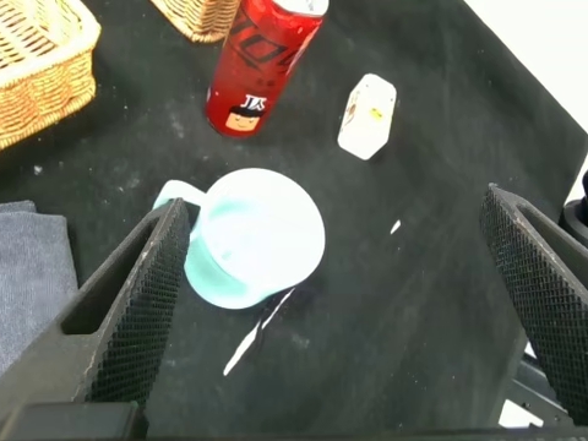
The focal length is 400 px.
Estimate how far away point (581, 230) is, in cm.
52.3
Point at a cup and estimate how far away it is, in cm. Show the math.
Pixel: (255, 239)
Opposite edges: (221, 177), (275, 293)
Size in the image = √((275 - 221)² + (293 - 177)²) = 128 px
Actual size ≈ 7.6 cm
Depth = focal length · actual size / size in the image = 400 · 7.6 / 128 = 23.8 cm
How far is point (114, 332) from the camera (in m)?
0.07
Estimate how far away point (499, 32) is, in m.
0.70
